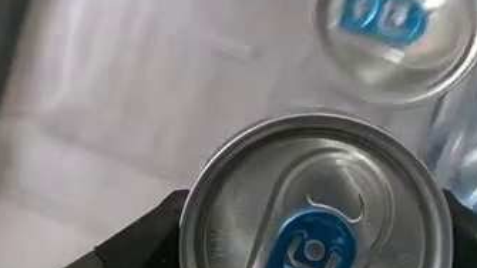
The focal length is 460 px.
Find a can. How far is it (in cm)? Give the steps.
Pixel: (316, 228)
Edges: (180, 248), (450, 248)
Size in the image = 450 - 180 = 270 px
True size: about 5.2 cm
Distance = focal length * true size / size in the image = 460 * 5.2 / 270 = 8.9 cm
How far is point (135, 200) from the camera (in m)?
0.297
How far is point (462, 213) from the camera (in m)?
0.092
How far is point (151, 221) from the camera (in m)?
0.088
